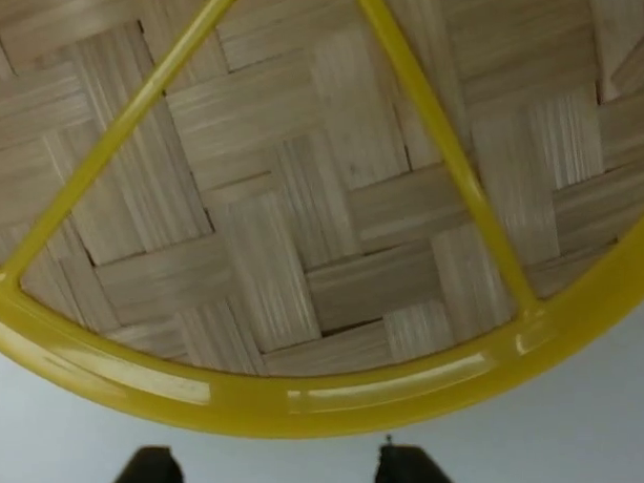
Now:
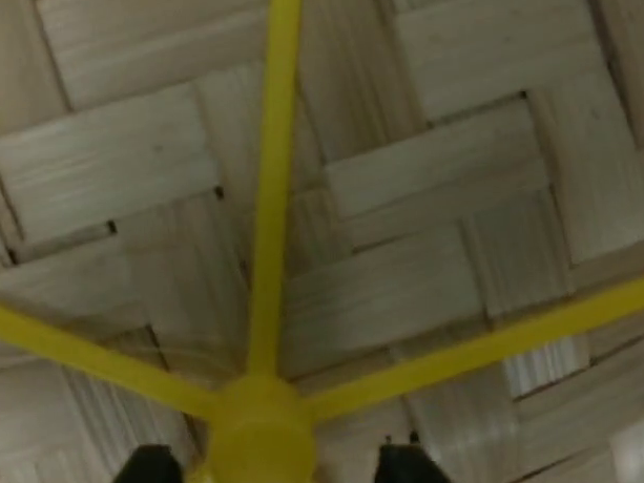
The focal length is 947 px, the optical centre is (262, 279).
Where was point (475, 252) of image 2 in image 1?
out of view
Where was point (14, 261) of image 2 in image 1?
out of view
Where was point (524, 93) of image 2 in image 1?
out of view
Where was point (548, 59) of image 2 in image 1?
out of view
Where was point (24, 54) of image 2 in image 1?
out of view
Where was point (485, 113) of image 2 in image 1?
out of view
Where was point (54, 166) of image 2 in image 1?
out of view
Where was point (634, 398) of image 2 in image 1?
out of view
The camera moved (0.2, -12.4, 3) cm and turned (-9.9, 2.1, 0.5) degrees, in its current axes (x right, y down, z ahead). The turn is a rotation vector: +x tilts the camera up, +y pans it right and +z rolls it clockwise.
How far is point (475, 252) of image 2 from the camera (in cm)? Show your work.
In image 1: out of view, so can't triangulate
Depth ≈ 13.9 cm
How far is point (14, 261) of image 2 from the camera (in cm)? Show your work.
In image 1: out of view, so can't triangulate
Depth ≈ 13.4 cm
